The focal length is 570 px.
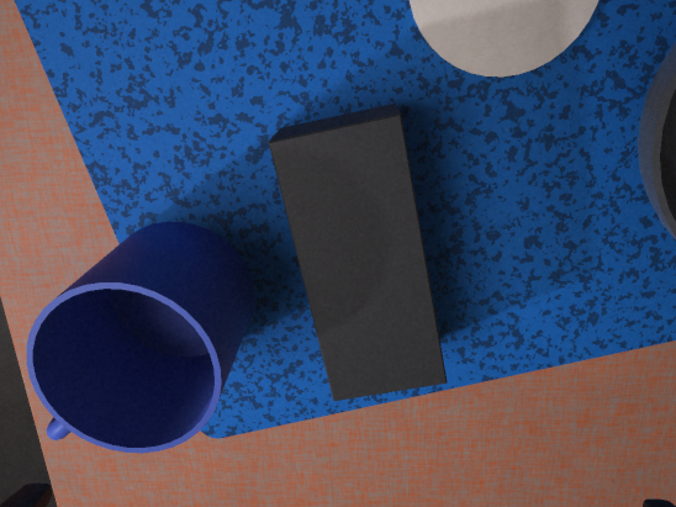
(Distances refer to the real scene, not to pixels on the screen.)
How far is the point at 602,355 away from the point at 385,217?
0.568 feet

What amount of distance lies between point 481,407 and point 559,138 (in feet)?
0.557

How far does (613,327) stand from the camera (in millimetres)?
336

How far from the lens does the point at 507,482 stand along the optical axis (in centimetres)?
37.9

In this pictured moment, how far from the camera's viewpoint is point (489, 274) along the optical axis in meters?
0.327

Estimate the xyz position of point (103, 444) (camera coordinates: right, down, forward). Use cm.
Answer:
(-11.1, 9.1, 27.0)

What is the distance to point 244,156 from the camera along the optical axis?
1.012 ft

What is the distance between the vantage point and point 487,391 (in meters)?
0.355

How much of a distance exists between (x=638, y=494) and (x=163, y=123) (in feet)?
1.236

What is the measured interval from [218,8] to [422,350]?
7.90 inches

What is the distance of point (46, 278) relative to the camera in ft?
1.110

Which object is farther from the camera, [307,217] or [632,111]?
[632,111]

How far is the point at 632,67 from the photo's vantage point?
0.940 ft

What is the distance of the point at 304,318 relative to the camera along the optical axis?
0.341 m

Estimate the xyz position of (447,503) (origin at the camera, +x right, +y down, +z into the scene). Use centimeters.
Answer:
(7.4, 16.9, 38.6)
